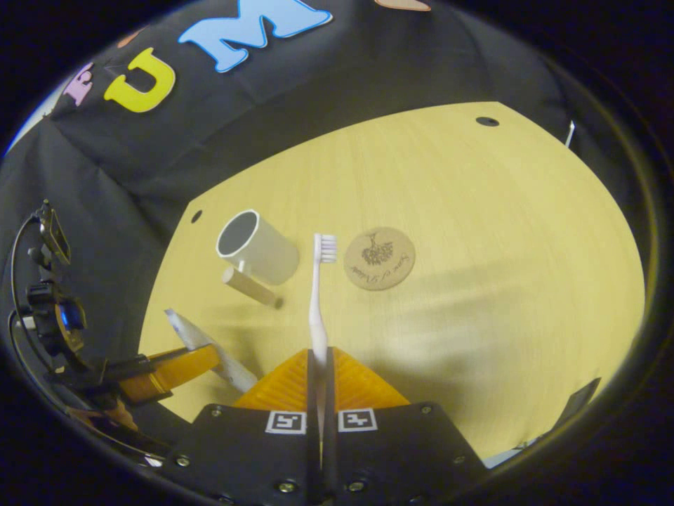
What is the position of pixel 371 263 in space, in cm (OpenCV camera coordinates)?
(4.4, 1.5, 28.3)

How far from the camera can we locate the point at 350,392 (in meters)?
0.089

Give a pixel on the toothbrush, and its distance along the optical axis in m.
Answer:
(318,330), 0.142 m

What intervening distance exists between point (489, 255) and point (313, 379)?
242mm

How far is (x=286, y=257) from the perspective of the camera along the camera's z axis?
313mm

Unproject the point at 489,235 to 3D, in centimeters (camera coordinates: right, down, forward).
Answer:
(19.3, -2.7, 24.0)

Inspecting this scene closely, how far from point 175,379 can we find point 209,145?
0.766m

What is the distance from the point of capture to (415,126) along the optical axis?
1.378 feet

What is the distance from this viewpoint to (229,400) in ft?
0.785

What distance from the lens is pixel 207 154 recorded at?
62.8 cm

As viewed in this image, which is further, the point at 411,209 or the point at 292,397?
the point at 411,209

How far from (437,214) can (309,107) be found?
0.479 metres

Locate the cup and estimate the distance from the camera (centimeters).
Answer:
(258, 247), 26.6 centimeters

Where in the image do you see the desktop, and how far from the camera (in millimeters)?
(501, 246), 225 millimeters

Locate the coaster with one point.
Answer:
[379,258]

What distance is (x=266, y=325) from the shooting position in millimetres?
295

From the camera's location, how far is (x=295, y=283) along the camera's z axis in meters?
0.319

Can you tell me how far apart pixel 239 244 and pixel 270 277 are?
75 millimetres

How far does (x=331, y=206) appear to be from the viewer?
0.384 meters

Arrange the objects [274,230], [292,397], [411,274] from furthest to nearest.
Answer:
[274,230], [411,274], [292,397]

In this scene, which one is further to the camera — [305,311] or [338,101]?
[338,101]
